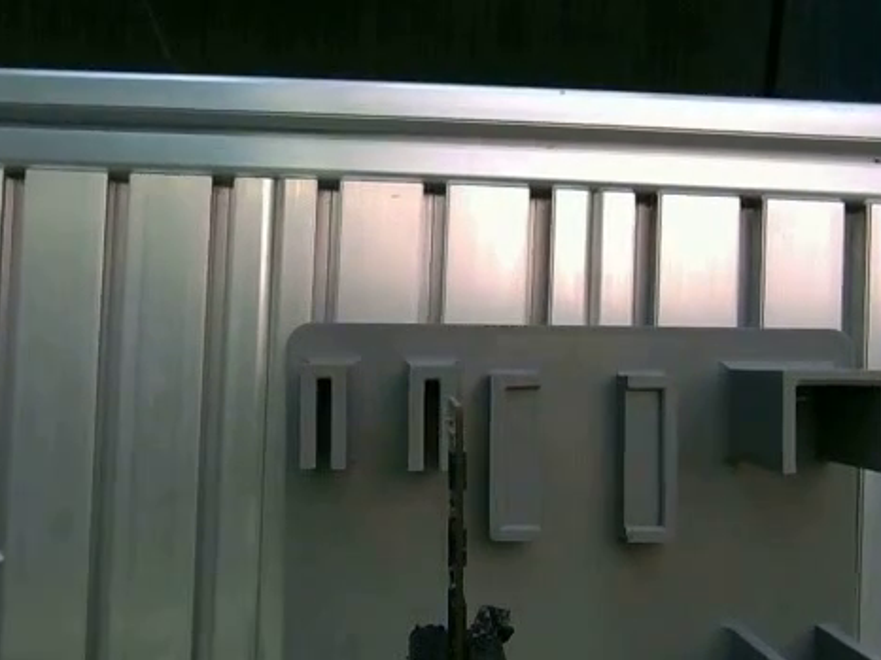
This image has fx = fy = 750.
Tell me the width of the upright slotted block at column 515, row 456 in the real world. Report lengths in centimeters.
1.9 cm
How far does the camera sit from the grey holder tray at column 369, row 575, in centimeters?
26.8 cm
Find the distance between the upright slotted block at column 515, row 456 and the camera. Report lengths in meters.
0.260 m
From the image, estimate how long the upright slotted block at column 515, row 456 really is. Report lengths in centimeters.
5.8 cm
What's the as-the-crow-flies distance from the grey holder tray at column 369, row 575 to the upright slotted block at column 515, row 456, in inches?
2.7 in
